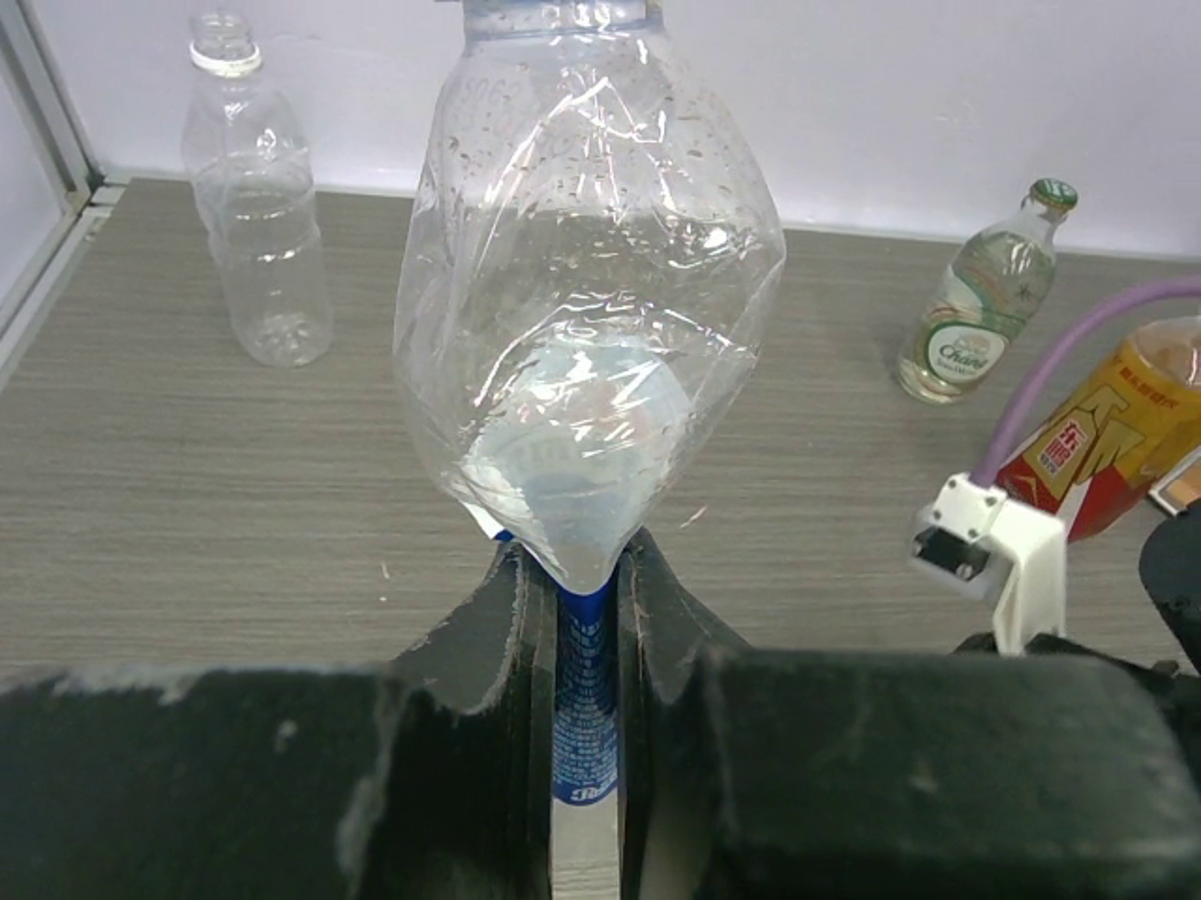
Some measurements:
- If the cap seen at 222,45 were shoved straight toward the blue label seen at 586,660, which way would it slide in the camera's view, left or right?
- right
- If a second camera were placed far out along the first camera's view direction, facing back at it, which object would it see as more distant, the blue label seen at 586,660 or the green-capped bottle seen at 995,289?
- the blue label
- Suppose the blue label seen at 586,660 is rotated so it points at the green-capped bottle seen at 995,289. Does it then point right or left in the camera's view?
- right
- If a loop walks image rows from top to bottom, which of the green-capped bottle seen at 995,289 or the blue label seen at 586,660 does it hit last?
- the blue label
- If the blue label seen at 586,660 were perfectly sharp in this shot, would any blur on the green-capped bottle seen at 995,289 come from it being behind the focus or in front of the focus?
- behind the focus
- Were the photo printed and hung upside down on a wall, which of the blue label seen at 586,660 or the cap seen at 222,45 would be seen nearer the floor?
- the cap
